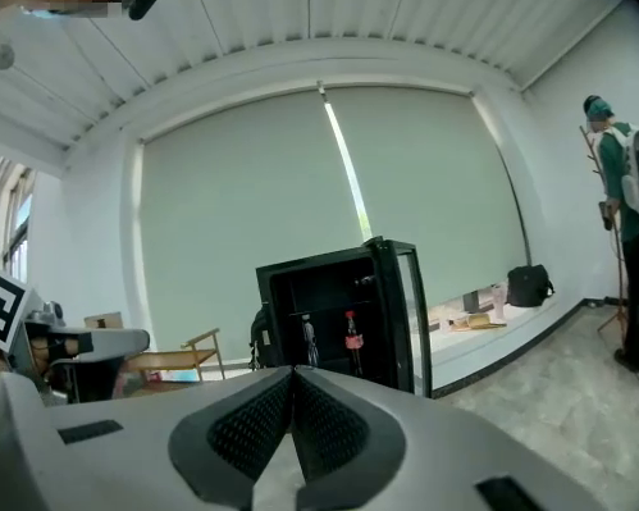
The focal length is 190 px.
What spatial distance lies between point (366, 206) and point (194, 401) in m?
1.410

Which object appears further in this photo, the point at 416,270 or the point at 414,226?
the point at 414,226

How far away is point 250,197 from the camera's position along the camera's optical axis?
4.264 ft

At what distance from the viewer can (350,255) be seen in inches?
22.21

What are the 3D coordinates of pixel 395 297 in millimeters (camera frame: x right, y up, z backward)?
(206, -112, -505)

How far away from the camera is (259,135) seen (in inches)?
53.58

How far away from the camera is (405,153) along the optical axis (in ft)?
4.698

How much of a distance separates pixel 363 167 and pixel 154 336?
82.43 inches

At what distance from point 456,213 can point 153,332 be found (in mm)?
2608

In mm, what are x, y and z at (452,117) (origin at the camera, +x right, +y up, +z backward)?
(1352, 1380, -1543)

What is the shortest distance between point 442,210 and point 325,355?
1.364 metres

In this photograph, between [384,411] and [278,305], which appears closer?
[384,411]

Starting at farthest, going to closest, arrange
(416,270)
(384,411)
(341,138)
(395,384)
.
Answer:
(341,138)
(416,270)
(395,384)
(384,411)

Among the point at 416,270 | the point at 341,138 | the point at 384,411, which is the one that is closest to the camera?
the point at 384,411

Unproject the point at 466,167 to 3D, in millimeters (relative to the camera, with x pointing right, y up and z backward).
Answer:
(1338, 803, -1482)

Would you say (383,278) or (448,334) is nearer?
(383,278)

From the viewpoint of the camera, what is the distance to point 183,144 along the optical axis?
51.72 inches

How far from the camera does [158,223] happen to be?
1.229 m

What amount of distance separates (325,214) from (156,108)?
5.780 feet

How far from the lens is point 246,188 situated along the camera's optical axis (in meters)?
1.305

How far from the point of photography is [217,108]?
1336 millimetres

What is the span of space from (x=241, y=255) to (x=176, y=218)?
0.635 m

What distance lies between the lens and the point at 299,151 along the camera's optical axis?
1364 mm
